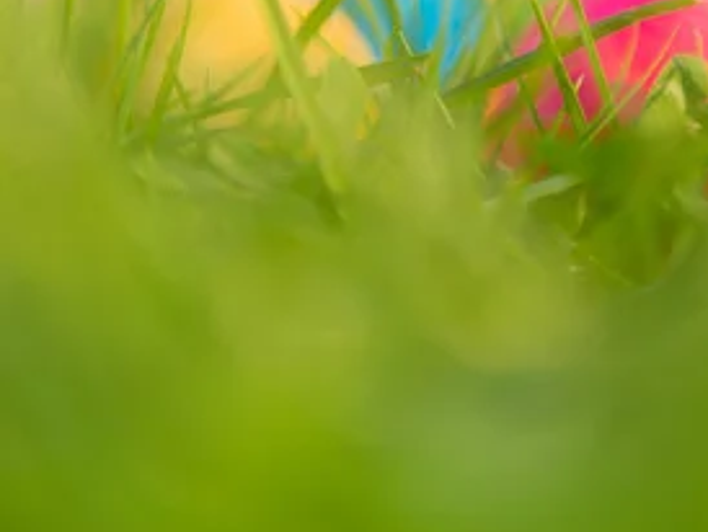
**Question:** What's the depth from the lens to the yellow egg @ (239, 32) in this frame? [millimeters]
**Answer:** ~587 mm

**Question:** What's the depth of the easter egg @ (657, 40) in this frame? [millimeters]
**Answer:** ~560 mm

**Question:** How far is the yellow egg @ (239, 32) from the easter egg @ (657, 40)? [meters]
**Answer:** ~0.092 m

